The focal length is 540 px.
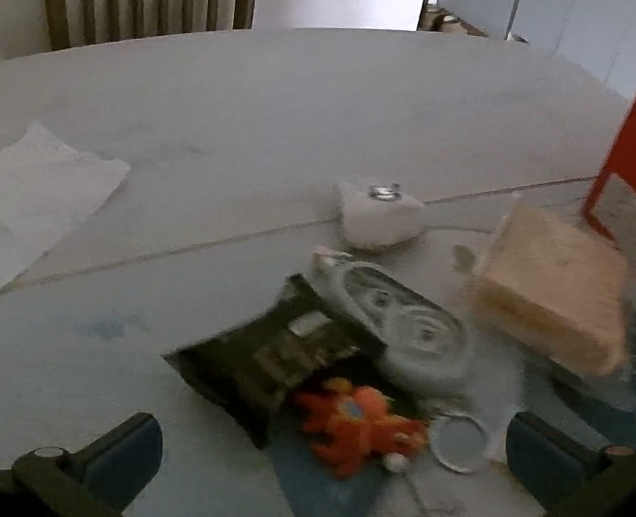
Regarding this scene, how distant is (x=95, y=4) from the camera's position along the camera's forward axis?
0.98 metres

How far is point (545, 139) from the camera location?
44.3 centimetres

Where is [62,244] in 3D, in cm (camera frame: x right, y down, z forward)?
(-14.2, -0.9, 27.6)

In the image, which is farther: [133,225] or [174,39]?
[174,39]

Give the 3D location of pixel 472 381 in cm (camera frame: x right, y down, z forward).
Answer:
(7.5, 5.9, 24.7)

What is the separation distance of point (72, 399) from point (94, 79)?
1.009 ft

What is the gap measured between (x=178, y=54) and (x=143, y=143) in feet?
0.50

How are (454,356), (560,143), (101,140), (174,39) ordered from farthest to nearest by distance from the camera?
(174,39) → (560,143) → (101,140) → (454,356)

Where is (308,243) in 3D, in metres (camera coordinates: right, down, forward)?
(-0.005, -0.008, 0.302)

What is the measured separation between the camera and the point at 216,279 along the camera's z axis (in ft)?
0.90

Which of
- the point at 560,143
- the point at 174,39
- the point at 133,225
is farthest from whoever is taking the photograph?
the point at 174,39

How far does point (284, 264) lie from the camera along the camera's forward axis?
0.944ft

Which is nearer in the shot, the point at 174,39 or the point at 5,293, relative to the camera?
the point at 5,293

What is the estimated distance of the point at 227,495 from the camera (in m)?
0.19

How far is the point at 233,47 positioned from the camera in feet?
1.59

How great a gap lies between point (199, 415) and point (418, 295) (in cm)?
12.0

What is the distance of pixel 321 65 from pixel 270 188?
198 mm

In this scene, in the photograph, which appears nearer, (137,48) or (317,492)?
(317,492)

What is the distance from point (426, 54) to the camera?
0.54m

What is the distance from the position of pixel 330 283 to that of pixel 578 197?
0.24 metres

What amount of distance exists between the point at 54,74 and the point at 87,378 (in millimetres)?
321

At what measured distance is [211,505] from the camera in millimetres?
189

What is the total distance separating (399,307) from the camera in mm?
256
